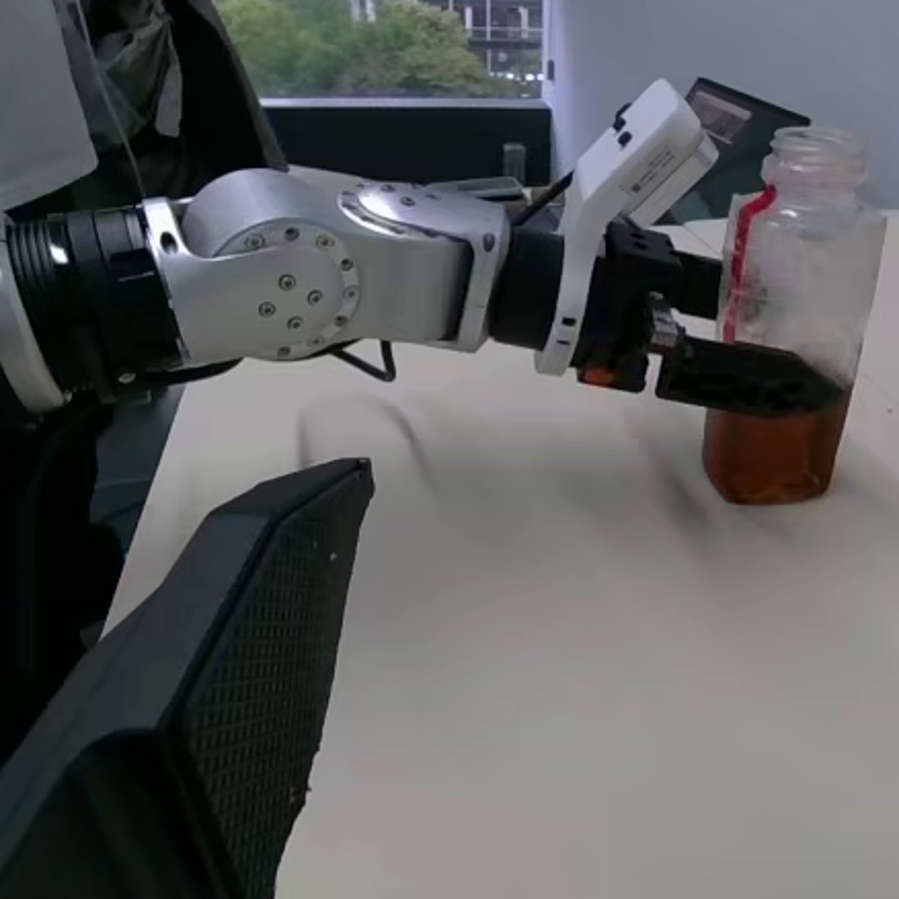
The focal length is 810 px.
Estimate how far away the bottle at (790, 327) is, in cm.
35.0
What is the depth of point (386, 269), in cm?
29.7
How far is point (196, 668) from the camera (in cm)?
6.0
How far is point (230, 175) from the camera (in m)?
0.289
